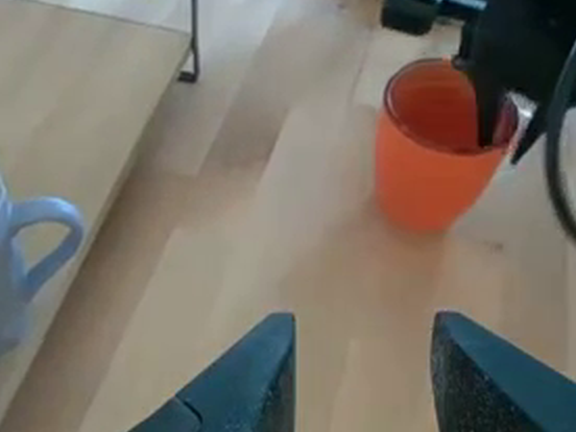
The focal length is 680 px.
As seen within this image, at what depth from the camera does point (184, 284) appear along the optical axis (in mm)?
458

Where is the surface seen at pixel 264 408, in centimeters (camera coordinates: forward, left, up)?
(7.2, 0.3, -2.0)

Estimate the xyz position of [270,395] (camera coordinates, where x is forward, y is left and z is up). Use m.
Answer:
(0.076, 0.002, -0.020)

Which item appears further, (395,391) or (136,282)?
(136,282)

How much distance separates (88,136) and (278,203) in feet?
0.472

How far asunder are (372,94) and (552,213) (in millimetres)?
182

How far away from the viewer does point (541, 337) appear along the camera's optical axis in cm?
45.1

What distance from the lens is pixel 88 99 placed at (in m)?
0.497

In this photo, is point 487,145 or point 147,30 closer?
point 487,145

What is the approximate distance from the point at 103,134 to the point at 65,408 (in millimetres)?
188

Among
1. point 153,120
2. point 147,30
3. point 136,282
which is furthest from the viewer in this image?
point 147,30

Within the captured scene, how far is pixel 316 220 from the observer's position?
49.9cm

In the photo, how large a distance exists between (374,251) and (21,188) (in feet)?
0.799

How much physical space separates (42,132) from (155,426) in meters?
0.444

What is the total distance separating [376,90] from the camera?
59.5cm

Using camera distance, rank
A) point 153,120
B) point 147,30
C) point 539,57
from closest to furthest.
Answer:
point 539,57 → point 153,120 → point 147,30

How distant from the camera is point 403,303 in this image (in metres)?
0.460

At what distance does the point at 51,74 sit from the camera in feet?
1.676

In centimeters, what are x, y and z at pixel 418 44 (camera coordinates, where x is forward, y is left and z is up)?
(64.1, -12.4, 16.2)

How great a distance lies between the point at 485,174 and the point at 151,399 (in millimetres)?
250

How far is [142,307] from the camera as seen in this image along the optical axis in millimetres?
444

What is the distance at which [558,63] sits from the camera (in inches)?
13.36

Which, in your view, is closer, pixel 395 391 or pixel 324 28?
pixel 395 391
